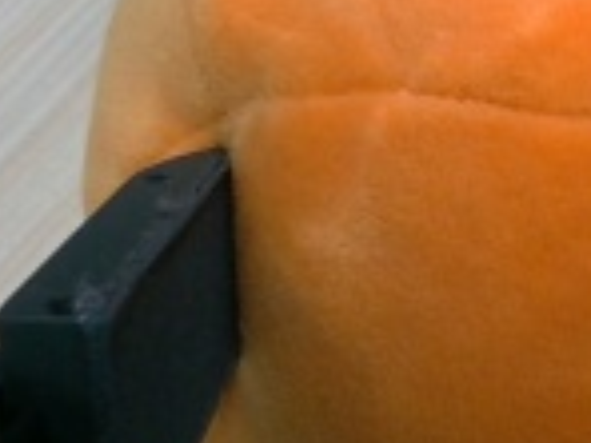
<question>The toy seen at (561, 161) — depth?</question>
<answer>0.070 meters.</answer>
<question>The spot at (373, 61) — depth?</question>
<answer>0.076 meters.</answer>
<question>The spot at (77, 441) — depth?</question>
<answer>0.069 meters.</answer>
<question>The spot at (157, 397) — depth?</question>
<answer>0.075 meters.</answer>
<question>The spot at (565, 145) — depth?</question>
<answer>0.069 meters.</answer>
